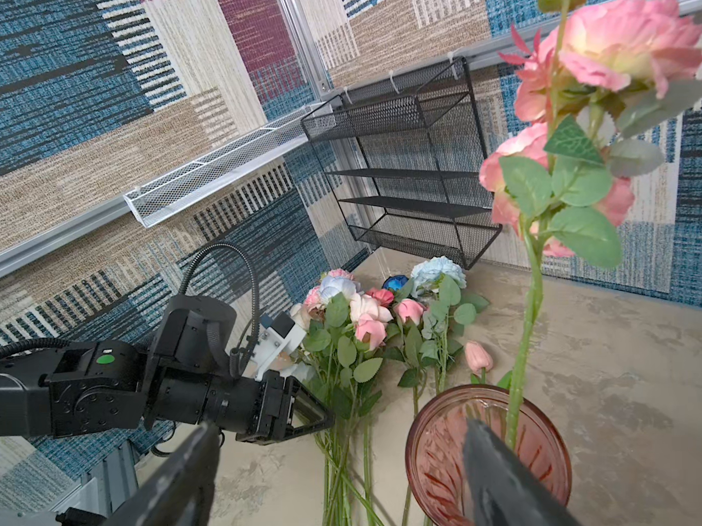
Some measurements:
- how far r the fingers from the big leaf near <582, 228>
Give it in centimetres. Round it. Write numbers in words.
- Fifteen centimetres.
- Operator question: is the stem near <534, 247> to the gripper's left in this view?
- Nope.
- Moving forward 20 centimetres along where it's aimed, does the hand stay short of the stem near <534, 247>?
- Nope.
